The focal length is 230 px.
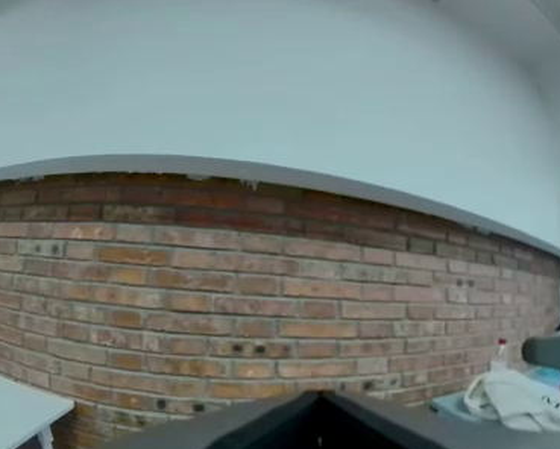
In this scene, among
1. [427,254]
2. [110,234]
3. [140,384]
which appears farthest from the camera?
[427,254]

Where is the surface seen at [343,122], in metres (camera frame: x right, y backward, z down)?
(0.170, -0.629, -0.294)

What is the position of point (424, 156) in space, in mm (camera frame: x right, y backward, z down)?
(436, -641, -231)

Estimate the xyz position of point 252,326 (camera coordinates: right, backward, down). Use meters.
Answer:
(-0.080, -0.578, 0.273)

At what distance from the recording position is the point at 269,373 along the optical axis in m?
0.541

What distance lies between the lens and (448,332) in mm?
629

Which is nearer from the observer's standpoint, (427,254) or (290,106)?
(290,106)

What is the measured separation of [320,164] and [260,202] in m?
0.206

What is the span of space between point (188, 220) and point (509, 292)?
1.342 metres

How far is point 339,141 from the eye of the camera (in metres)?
0.606

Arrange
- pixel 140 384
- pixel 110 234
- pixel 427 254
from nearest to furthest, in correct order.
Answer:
pixel 140 384 < pixel 110 234 < pixel 427 254

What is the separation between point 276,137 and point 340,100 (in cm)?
24.3

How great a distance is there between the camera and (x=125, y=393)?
482mm

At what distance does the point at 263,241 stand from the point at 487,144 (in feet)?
3.222

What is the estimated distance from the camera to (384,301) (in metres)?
0.637

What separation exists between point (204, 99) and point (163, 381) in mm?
764

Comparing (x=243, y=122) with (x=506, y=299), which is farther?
(x=506, y=299)

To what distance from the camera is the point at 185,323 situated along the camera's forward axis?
562 mm

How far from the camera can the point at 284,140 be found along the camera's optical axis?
0.586 m

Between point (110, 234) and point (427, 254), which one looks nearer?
point (110, 234)

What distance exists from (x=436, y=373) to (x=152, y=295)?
3.179 feet

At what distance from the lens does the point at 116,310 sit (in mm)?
552

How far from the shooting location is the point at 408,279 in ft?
2.186
